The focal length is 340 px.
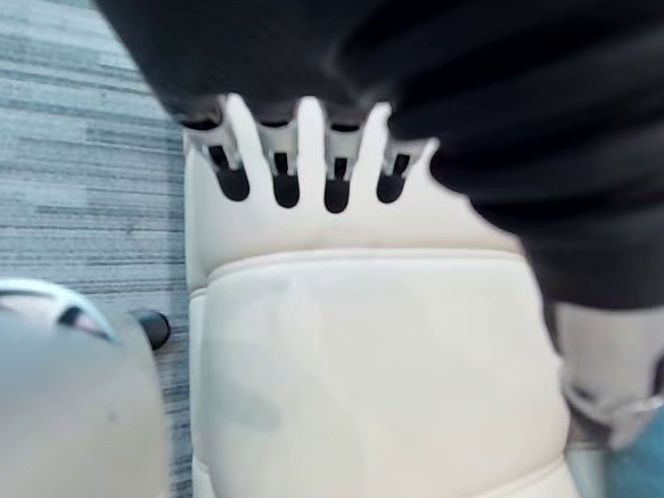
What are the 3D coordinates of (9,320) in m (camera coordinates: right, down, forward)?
(-0.137, 0.031, 0.143)

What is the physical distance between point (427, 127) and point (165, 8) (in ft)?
0.150

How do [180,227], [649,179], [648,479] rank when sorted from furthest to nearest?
[180,227] > [648,479] > [649,179]

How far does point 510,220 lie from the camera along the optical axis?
7.4 centimetres

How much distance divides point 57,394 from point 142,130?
529mm

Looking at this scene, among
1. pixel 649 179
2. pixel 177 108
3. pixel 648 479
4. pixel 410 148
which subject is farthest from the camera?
pixel 648 479

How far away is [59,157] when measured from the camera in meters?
0.512

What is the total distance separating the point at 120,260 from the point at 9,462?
17.38 inches

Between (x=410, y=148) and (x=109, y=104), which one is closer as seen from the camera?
(x=410, y=148)

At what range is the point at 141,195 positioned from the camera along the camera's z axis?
54.4cm

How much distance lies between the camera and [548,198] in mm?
64

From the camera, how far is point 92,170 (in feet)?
1.722

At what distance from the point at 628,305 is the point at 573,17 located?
2.36 inches

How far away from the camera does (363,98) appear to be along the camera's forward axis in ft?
0.208

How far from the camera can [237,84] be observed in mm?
65

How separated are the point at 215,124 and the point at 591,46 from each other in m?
0.084

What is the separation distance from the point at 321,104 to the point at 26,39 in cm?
71.6

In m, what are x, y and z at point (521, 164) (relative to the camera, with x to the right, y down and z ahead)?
(0.033, -0.015, 0.062)

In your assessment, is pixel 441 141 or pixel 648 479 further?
pixel 648 479

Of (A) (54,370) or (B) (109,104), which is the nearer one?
(A) (54,370)

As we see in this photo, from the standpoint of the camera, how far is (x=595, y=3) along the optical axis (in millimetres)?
44

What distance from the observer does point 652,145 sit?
5.3 centimetres

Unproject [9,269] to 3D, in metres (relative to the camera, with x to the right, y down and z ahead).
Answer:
(-0.432, 0.028, 0.456)
